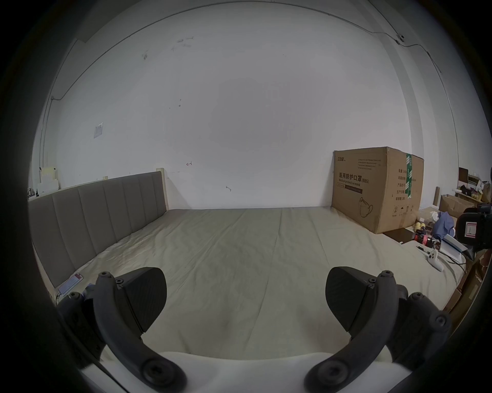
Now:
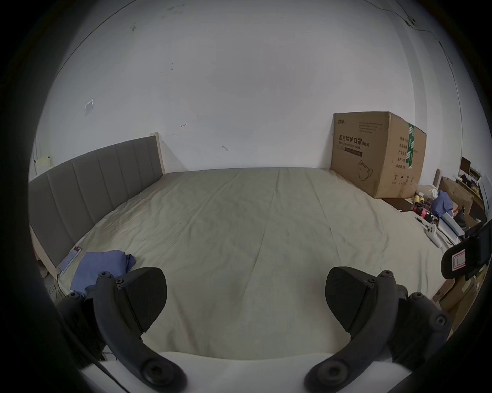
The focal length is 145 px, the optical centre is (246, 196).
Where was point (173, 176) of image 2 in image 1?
[176, 213]
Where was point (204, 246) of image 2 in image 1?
[209, 292]
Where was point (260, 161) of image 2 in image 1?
[263, 202]
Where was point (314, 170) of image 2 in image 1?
[316, 209]
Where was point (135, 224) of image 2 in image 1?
[139, 262]
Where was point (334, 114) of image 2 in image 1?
[334, 152]
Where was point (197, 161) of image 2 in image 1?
[200, 199]
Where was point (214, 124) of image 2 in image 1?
[218, 164]
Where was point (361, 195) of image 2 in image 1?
[362, 232]
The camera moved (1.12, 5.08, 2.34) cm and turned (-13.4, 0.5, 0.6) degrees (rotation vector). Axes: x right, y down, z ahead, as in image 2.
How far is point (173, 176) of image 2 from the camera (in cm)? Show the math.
Same point in image 1: (176, 213)
Lens distortion: too large to triangulate
Depth by eye ≈ 104.9 cm
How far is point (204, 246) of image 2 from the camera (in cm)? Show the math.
Same point in image 1: (209, 292)
Lens distortion: too large to triangulate
Depth by eye ≈ 39.1 cm
